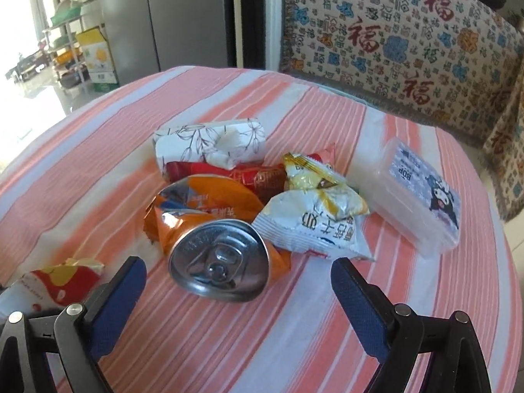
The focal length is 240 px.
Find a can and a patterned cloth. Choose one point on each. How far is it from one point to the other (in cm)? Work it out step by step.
Can: at (220, 259), depth: about 10.8 cm
Patterned cloth: at (276, 365), depth: about 10.2 cm
Gap across the image: about 6.8 cm
Depth gap = 10.8 - 10.2 = 0.6 cm
Distance = sqrt(gap across the image^2 + depth gap^2) = sqrt(6.8^2 + 0.6^2) = 6.8 cm
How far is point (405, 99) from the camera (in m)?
0.658
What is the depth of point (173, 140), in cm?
15.6
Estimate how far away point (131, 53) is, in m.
1.035
